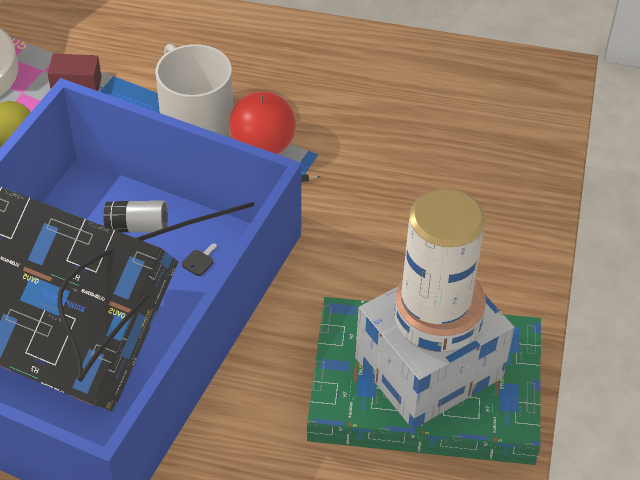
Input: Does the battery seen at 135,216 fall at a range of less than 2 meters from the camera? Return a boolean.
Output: true
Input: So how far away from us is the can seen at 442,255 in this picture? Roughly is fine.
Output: about 1.1 meters
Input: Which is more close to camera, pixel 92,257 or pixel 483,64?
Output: pixel 92,257
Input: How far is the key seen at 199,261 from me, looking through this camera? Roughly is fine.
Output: about 1.5 meters
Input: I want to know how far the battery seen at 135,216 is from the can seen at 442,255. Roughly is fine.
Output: about 0.4 meters
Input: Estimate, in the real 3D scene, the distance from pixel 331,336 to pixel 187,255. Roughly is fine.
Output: about 0.2 meters
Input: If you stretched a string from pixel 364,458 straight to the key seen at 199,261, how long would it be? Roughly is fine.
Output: about 0.3 meters
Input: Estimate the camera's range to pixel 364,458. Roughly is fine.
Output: about 1.3 meters
